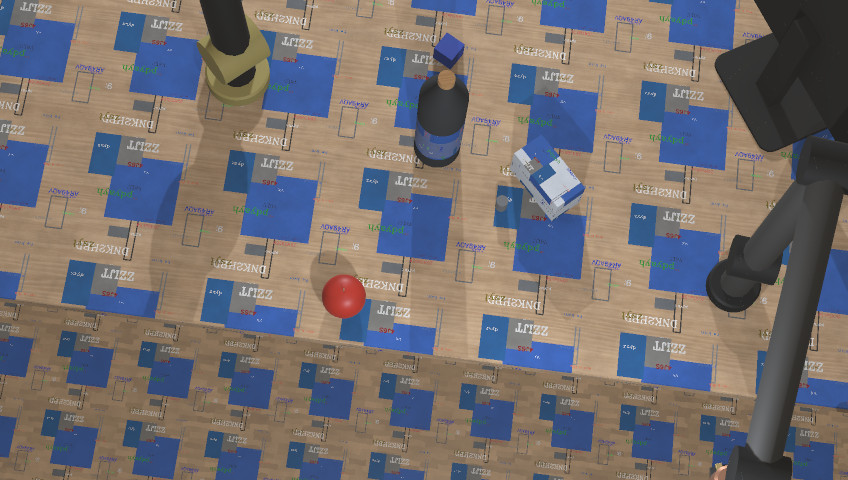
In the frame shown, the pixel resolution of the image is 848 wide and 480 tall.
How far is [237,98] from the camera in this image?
2.882 m

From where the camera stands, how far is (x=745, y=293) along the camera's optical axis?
9.163 feet

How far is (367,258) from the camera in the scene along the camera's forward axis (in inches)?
111.41

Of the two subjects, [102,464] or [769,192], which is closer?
[769,192]

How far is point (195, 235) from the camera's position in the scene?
9.279 feet

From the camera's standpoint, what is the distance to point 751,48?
2990 millimetres

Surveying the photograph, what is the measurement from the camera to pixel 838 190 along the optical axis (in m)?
2.238

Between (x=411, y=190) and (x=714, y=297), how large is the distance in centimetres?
59.3

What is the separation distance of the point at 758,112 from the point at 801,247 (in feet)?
2.486

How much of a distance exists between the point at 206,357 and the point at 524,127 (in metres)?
1.079

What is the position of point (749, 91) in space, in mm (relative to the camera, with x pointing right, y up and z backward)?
(628, 287, -2961)

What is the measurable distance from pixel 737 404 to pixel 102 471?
58.27 inches

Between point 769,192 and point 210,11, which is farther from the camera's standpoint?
point 769,192

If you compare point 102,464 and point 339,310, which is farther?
point 102,464

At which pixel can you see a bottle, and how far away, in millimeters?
[440,119], 2672 millimeters

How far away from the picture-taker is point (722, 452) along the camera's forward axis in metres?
3.572

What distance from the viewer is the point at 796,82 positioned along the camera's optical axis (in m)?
2.972

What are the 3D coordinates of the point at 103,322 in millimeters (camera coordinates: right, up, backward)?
(-752, -194, -3600)

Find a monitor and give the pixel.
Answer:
(775,82)
